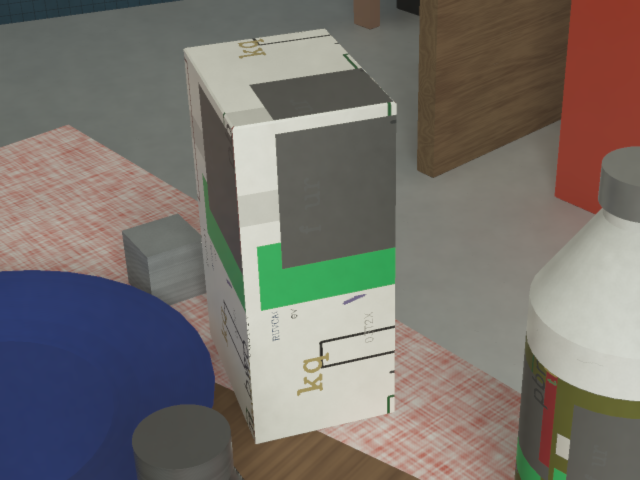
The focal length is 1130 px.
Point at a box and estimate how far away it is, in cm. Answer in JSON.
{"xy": [296, 228], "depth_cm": 46.5}
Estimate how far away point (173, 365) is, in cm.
54.6
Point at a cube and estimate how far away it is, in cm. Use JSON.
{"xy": [165, 259], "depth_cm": 60.1}
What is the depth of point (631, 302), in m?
0.37
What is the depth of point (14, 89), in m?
3.15
